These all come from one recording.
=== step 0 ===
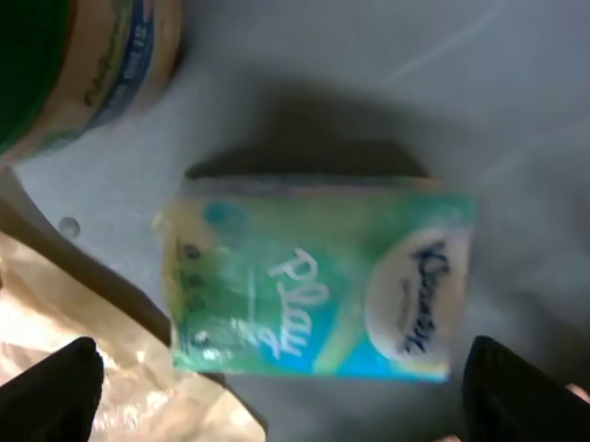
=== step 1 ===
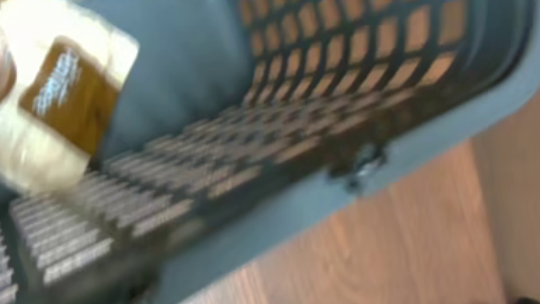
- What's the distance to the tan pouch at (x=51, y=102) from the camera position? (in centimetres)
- Close to 31.4 centimetres.
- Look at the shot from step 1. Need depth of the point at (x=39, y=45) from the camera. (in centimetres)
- Close to 31.7 centimetres.
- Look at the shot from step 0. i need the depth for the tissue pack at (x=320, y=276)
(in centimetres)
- Looks like 9.3 centimetres.
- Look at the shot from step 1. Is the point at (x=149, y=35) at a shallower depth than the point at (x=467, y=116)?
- No
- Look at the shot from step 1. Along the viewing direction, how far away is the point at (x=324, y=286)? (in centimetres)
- Its depth is about 51.9 centimetres.
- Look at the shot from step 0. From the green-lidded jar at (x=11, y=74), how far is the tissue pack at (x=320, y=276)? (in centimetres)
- Roughly 7.0 centimetres in a straight line.
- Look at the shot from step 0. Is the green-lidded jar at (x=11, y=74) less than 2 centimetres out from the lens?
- No
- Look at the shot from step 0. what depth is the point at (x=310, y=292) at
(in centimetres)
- 9.3 centimetres.
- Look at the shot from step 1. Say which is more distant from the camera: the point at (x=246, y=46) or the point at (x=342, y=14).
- That's the point at (x=246, y=46).
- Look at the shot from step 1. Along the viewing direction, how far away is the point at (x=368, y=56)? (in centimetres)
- Approximately 32.9 centimetres.
